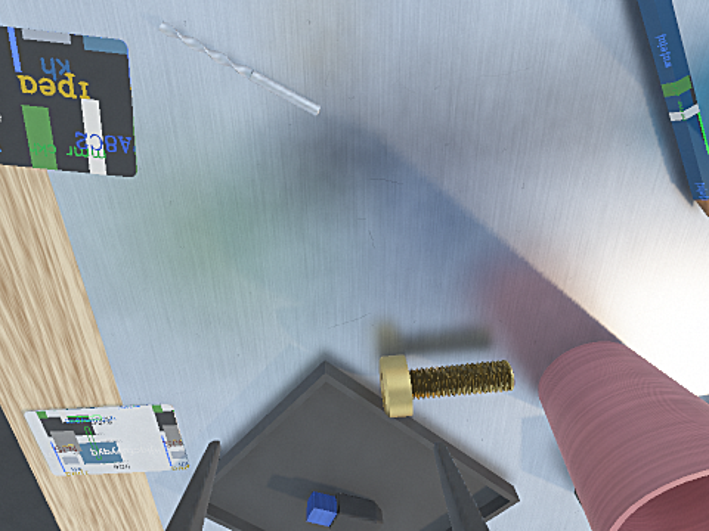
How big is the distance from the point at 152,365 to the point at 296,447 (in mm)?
97

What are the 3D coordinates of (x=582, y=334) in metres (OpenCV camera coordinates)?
(0.117, 0.036, 0.248)

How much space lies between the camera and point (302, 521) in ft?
0.980

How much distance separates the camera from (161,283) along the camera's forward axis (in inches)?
8.44

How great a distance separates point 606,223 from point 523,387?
0.099 m

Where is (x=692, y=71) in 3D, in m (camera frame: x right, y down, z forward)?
(0.132, -0.076, 0.192)

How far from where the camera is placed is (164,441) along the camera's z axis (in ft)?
0.856

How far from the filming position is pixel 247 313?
226 millimetres

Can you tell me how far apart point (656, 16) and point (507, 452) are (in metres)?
0.232

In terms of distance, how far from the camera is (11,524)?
1.288 metres

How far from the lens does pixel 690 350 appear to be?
0.847ft

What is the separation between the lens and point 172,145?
186 millimetres

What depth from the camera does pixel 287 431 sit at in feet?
0.856
